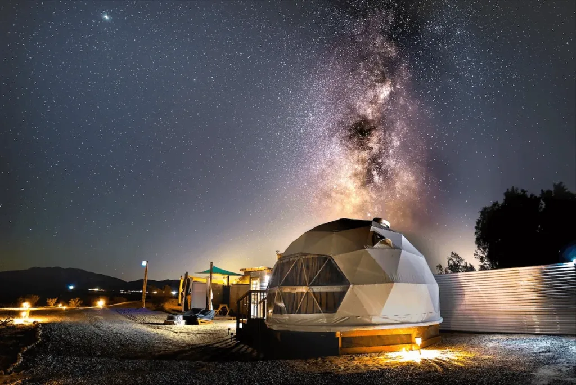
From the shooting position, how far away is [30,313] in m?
18.5

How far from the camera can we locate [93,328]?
1297 cm

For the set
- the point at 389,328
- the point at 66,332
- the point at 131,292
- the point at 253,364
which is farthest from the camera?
the point at 131,292

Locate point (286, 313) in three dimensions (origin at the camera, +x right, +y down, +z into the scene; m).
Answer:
(-0.04, 3.69, 10.91)

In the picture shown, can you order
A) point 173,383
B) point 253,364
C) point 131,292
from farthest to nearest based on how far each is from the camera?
point 131,292 → point 253,364 → point 173,383

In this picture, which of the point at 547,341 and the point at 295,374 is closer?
the point at 295,374

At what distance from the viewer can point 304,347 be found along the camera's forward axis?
1011cm

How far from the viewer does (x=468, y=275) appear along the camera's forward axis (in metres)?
14.8

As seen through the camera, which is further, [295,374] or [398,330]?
[398,330]

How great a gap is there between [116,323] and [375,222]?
1124cm

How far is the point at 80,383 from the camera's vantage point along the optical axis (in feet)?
20.1

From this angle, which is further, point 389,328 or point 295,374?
point 389,328

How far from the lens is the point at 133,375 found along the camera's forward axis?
6738 mm

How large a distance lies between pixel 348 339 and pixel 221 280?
17443 millimetres

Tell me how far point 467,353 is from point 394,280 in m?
2.49

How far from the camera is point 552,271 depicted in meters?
12.4

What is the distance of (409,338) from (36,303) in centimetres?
3492

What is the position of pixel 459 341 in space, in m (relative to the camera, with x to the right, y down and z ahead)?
(5.51, 4.81, 11.48)

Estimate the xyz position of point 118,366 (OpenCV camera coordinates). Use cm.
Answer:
(-352, 363, 743)

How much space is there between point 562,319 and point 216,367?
38.1ft

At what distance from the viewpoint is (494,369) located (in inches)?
273

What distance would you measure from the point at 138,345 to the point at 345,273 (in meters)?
6.31

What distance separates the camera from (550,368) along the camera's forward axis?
6.87 m
